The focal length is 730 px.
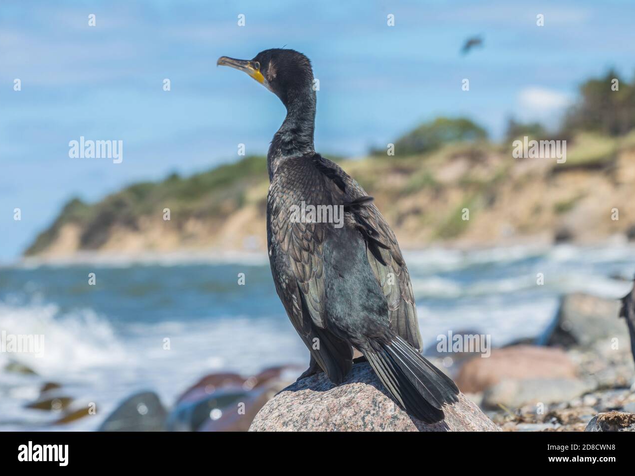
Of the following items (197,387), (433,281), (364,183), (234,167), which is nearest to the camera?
(197,387)

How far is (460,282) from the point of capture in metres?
22.8

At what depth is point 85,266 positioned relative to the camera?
155 ft

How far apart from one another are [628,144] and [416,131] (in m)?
24.1

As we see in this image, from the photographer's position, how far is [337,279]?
4.11 m

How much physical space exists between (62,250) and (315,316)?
6573 centimetres

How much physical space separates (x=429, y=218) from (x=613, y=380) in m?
37.7

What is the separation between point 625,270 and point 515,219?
65.4ft

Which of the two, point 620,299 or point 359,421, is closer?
point 359,421

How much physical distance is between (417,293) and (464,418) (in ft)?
55.7

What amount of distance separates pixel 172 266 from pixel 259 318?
2400 centimetres

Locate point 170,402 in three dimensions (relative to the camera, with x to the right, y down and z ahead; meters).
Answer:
(-2.31, 2.57, 11.36)

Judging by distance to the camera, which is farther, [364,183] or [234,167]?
[234,167]

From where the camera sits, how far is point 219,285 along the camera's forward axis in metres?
26.5

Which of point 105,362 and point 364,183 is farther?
point 364,183

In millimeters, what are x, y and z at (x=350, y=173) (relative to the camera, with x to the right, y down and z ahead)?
(2251, -4451, 49752)

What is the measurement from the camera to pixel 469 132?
59.9 meters

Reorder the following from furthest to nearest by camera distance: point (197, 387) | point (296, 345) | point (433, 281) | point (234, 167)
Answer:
point (234, 167) > point (433, 281) > point (296, 345) > point (197, 387)

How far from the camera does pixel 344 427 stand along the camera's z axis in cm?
405

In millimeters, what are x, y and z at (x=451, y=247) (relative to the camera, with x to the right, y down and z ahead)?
(7140, 491, 38726)

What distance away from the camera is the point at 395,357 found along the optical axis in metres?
3.80

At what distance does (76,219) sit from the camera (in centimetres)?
6698

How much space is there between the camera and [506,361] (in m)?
9.21
